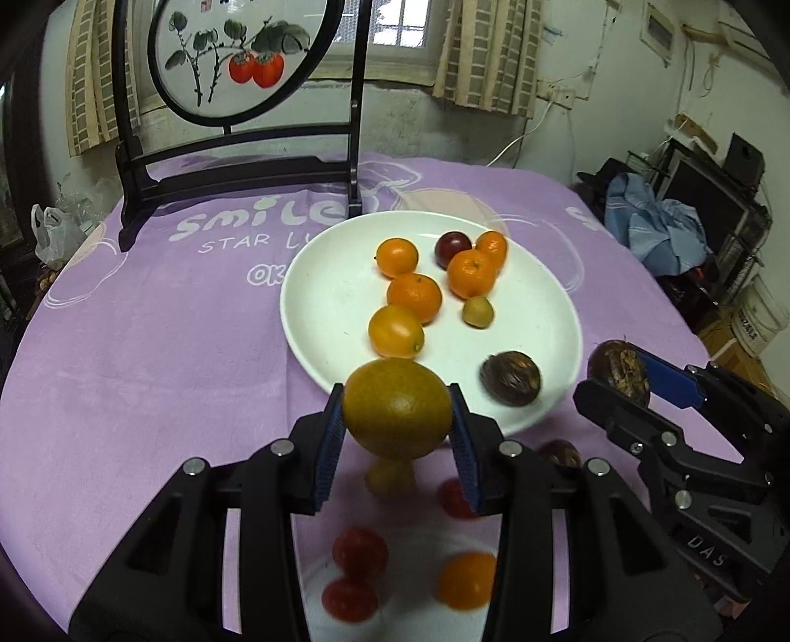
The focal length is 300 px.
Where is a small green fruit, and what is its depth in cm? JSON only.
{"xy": [477, 312], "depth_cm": 24.3}
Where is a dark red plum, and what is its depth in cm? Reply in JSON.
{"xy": [452, 246], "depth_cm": 28.6}
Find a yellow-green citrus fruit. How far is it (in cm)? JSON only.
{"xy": [397, 405], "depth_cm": 9.3}
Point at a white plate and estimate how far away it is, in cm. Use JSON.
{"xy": [321, 306], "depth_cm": 24.7}
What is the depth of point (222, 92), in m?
0.258
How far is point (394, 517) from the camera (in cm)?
15.1
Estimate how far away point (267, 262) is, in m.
0.284
